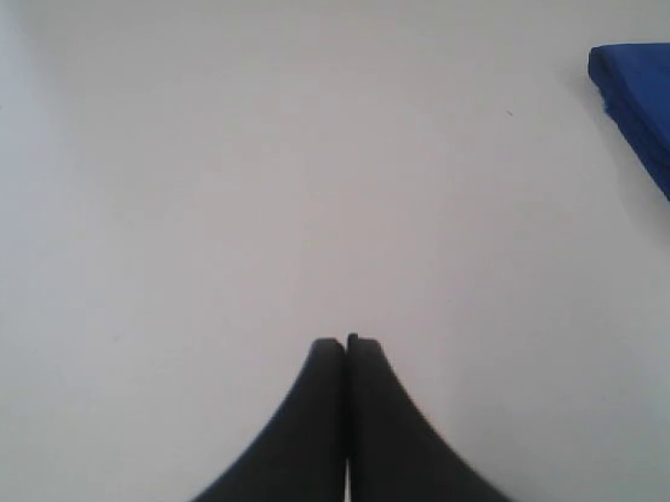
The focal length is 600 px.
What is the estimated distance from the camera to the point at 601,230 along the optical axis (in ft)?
1.05

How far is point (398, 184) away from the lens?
13.85 inches

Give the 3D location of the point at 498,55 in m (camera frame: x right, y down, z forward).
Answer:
(0.125, -0.150, 0.453)

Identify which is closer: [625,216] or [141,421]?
[141,421]

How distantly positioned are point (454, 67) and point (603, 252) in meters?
0.20

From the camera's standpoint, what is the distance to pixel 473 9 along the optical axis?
50.9 cm

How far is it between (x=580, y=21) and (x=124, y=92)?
367mm

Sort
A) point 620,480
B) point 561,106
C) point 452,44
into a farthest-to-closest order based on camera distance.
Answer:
point 452,44
point 561,106
point 620,480

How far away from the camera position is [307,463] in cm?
7.6

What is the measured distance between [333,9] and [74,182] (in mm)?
280

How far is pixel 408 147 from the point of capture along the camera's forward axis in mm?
378

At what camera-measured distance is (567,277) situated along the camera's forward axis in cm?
29.7

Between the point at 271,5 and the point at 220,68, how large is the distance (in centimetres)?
11.5

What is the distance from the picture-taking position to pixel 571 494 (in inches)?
8.78

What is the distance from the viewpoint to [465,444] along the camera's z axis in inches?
9.37

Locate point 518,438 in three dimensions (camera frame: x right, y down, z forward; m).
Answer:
(0.072, 0.073, 0.239)

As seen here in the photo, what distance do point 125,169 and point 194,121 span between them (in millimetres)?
62

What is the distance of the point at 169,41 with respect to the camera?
495 mm

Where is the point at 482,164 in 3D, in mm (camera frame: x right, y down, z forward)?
(90, -53, 362)

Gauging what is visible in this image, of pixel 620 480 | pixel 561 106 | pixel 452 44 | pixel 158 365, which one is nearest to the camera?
pixel 620 480

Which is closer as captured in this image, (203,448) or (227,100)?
(203,448)

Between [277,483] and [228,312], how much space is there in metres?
0.22

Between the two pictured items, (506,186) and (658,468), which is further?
(506,186)
